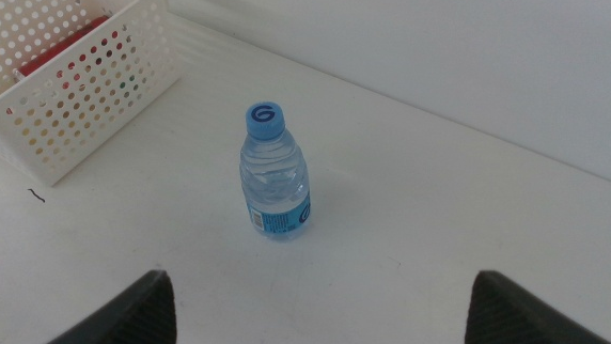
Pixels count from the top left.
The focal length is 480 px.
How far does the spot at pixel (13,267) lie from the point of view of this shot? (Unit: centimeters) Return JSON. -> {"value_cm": 50.0}
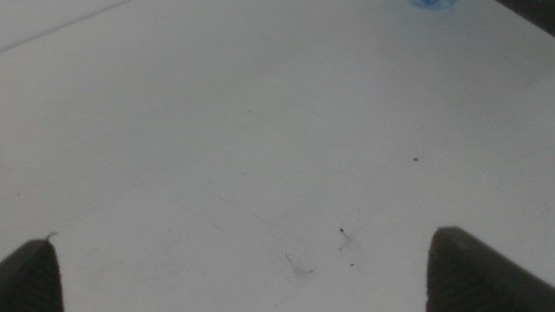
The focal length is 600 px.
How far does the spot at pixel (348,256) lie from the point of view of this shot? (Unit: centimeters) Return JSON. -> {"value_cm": 48.0}
